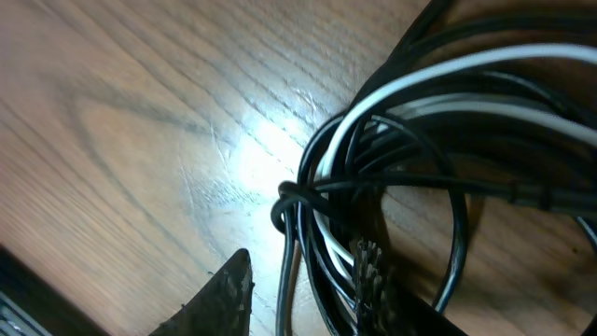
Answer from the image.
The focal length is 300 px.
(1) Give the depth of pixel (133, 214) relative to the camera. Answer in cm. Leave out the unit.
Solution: 17.8
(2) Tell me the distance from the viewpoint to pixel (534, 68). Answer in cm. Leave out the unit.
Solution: 9.2
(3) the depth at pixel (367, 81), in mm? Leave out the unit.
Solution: 109
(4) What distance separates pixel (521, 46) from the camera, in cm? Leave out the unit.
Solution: 8.8
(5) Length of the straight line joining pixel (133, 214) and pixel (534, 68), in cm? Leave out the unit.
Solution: 19.9
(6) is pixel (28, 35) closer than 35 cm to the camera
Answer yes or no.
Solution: yes
